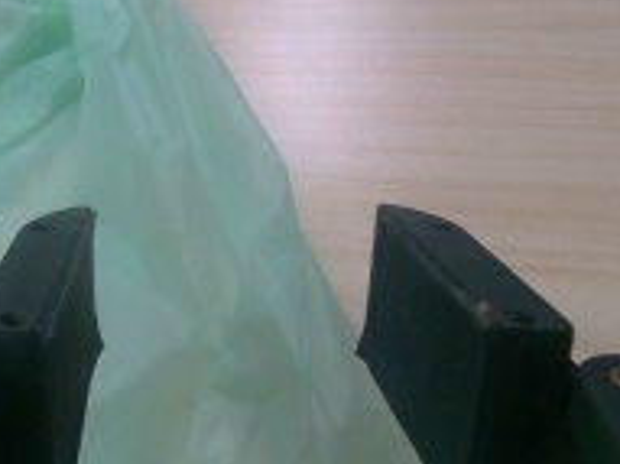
Query: Could you estimate how much farther the surface at (x=452, y=24) is from the camera than the surface at (x=358, y=452)? Tell me briefly.
Result: Looks like 14.2 cm.
Query: what is distance of the surface at (x=73, y=167) to the camera
Answer in a sentence.
Result: The surface at (x=73, y=167) sits about 22.0 cm away.
Query: I want to know how far the surface at (x=134, y=378) is from the camera. Tell me briefly.
Result: Looks like 16.1 cm.
Query: Say the depth of the surface at (x=530, y=329). Tell me briefly.
Result: Approximately 7.5 cm.
Query: How much distance separates the camera from the surface at (x=222, y=400)? Tell me briefly.
Result: Somewhere near 16.5 cm.
Query: Is distance camera to the surface at (x=277, y=410) smaller than 10 cm? Write 1 for yes and 0 for no.
Result: 0
